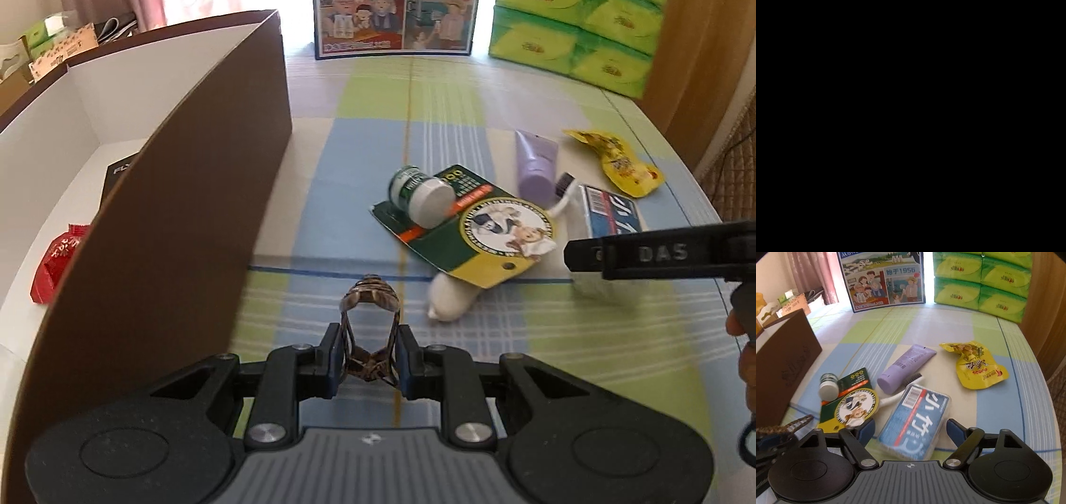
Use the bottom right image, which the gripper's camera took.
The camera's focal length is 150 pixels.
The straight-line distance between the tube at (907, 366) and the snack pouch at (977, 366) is 10.5 cm.
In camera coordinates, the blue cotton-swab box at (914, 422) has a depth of 14.3 cm.
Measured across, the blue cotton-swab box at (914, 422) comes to 5.3 cm.
